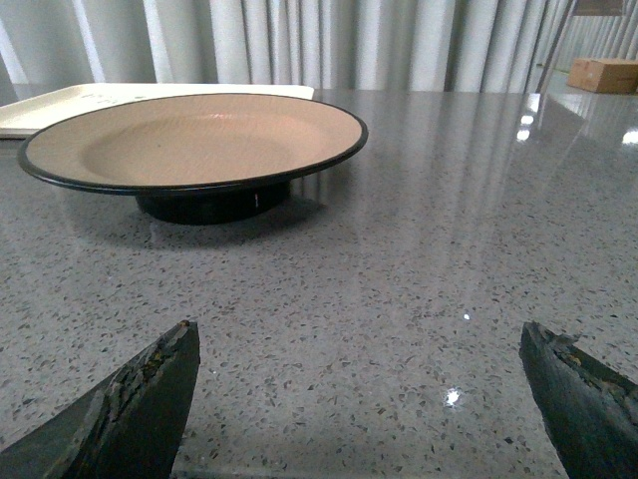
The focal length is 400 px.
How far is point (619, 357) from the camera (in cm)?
16.2
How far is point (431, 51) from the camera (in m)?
0.658
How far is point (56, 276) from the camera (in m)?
0.206
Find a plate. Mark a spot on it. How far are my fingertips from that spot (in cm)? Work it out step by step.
Where the fingertips would meet: pixel (350, 333), depth ≈ 10.0 cm
Plate: pixel (194, 146), depth ≈ 33.2 cm
Ahead = object depth - fingertip depth = 33.2 - 10.0 = 23.2 cm
Right of the fingertips ≈ -11.2 cm
Down from the fingertips ≈ -10.5 cm
Straight-line distance = √(ahead² + right² + down²) = √(23.2² + (-11.2)² + (-10.5)²) = 27.8 cm
